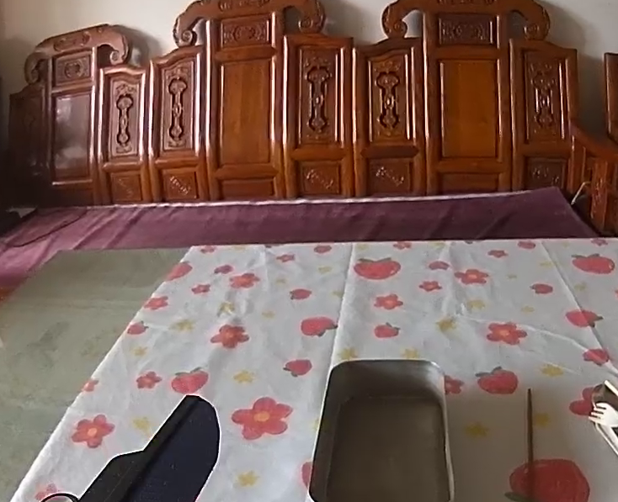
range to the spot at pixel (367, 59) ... 1.5 m.
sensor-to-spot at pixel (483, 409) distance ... 0.5 m.
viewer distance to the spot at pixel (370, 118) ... 1.6 m.
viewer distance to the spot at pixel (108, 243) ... 1.4 m.
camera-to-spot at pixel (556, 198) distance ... 1.4 m.
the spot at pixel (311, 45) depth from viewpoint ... 1.5 m.
